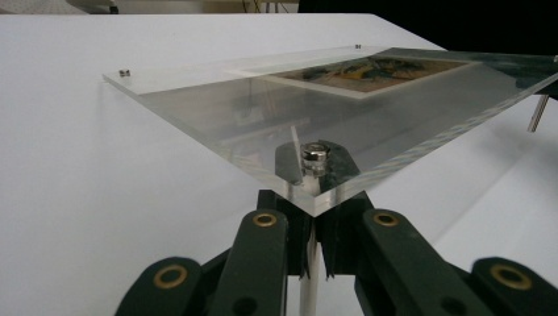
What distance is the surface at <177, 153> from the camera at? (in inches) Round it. 8in.
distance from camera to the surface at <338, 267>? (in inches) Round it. 3in.
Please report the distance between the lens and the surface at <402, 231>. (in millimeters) 66mm.
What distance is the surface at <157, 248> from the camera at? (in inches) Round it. 6in.
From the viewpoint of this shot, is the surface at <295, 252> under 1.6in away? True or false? False.
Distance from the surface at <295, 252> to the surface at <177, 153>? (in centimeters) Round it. 14cm.
